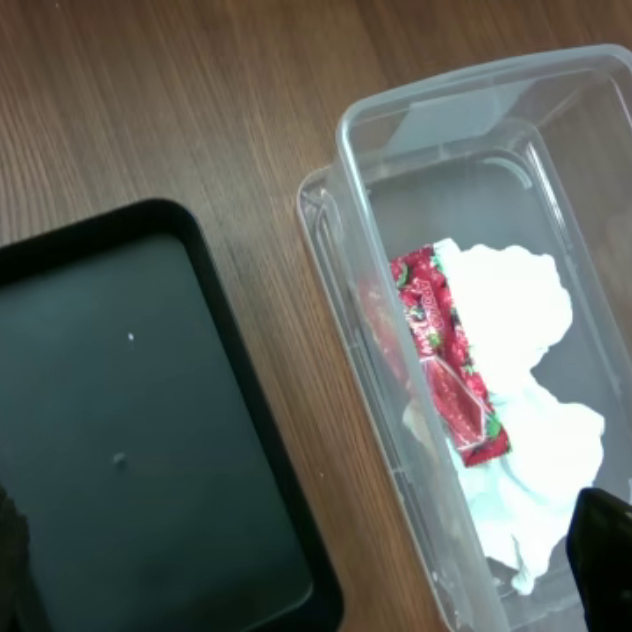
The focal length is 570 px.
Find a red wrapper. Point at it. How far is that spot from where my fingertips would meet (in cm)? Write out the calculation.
Where the fingertips would meet: pixel (292, 518), depth ≈ 9.5 cm
Red wrapper: pixel (459, 392), depth ≈ 34.5 cm
Forward = object depth − fingertip depth = 34.5 − 9.5 = 25.0 cm
Right of the fingertips ≈ 9.9 cm
Down from the fingertips ≈ 1.2 cm
Straight-line distance = √(forward² + right² + down²) = √(25.0² + 9.9² + 1.2²) = 26.9 cm
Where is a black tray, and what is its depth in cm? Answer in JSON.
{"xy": [69, 380], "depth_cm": 34.8}
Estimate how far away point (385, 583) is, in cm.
36.3
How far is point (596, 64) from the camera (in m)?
0.328
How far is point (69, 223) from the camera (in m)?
0.360
